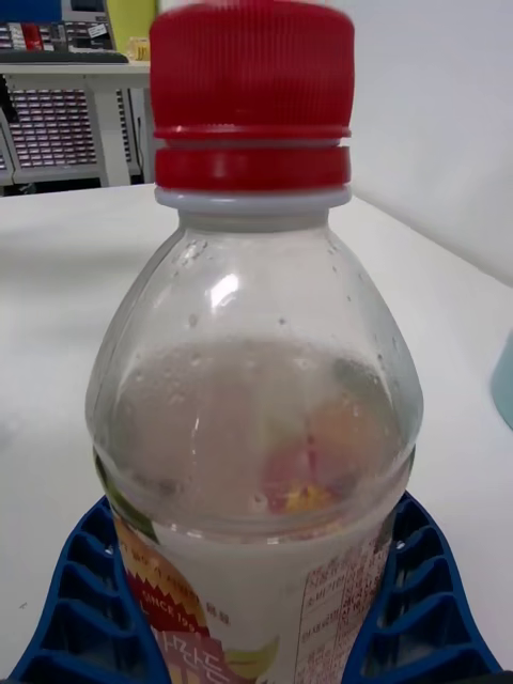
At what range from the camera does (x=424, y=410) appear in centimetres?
29.3

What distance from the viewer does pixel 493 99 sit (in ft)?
1.412

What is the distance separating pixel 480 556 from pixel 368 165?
582mm

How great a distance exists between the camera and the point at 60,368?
0.320 metres

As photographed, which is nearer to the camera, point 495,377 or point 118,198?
point 495,377

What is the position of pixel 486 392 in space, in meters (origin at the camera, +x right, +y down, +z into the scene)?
(0.173, 0.035, 0.308)

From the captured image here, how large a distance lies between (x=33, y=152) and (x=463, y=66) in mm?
2981

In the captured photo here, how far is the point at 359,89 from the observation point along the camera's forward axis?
0.624 m

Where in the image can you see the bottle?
(257,428)

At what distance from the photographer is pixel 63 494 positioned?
9.20 inches

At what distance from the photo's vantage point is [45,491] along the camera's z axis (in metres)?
0.235

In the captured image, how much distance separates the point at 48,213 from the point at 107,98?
855 mm

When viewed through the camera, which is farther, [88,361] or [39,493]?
[88,361]

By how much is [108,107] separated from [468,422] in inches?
53.06

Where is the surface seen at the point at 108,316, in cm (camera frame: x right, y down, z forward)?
(-12.9, -2.5, 37.6)

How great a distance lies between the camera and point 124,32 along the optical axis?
166.6 centimetres

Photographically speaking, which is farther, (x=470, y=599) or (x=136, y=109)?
(x=136, y=109)

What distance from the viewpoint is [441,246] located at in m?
0.535
